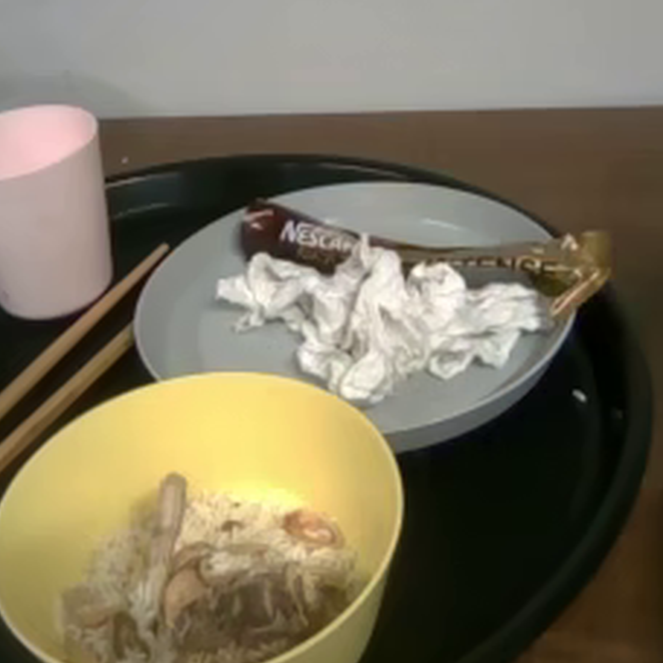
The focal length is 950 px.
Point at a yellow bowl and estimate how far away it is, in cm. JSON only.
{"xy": [263, 437], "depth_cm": 32.3}
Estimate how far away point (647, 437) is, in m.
0.316
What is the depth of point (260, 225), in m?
0.447
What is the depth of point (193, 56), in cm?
65.5
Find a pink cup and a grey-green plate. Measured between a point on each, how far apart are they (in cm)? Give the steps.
Pink cup: pixel (39, 274), depth: about 43.5 cm
Grey-green plate: pixel (426, 216), depth: about 46.5 cm
Difference in the image plane: about 18.5 cm
Depth difference = 46.5 - 43.5 = 3.0 cm
Distance = sqrt(difference in the image plane^2 + depth difference^2) = sqrt(18.5^2 + 3.0^2) = 18.7 cm
